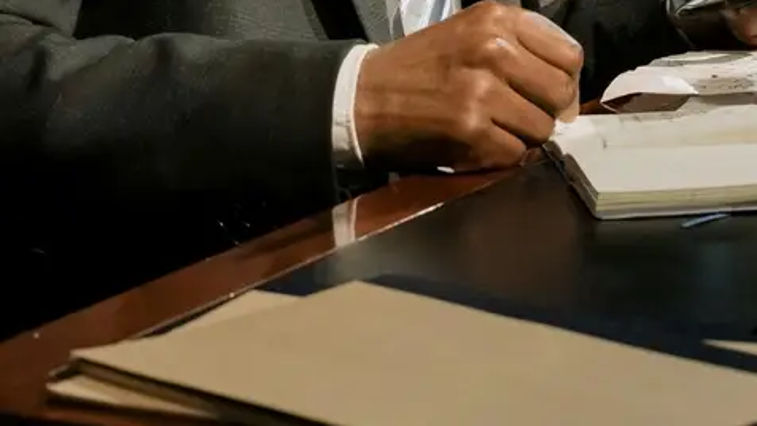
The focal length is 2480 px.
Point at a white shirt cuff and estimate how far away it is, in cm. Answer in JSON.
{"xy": [345, 112], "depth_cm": 130.0}
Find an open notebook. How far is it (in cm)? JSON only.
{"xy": [694, 164], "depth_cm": 125.7}
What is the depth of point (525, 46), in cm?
134.3
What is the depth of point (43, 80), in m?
1.321
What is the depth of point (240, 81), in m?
1.294
